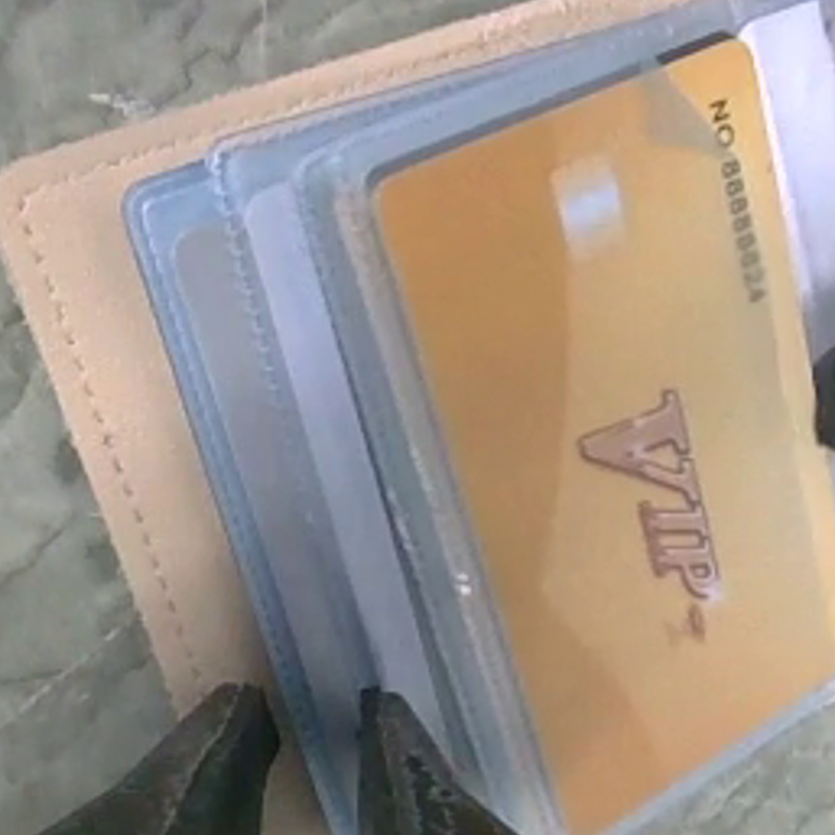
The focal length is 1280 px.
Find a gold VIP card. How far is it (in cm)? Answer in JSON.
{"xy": [592, 255], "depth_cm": 14.7}
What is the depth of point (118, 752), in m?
0.15
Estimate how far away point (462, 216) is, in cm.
14.0
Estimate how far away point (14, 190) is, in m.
0.13
